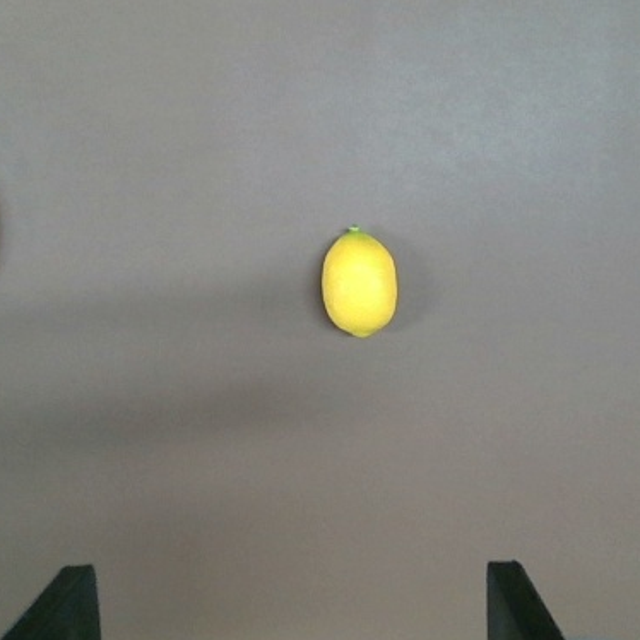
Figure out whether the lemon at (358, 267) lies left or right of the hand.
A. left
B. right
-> B
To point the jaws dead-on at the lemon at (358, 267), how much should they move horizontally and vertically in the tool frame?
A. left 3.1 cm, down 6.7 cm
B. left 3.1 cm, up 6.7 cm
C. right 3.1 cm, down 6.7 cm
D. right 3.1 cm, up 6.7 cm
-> D
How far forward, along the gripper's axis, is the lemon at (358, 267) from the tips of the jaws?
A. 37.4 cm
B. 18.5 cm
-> A
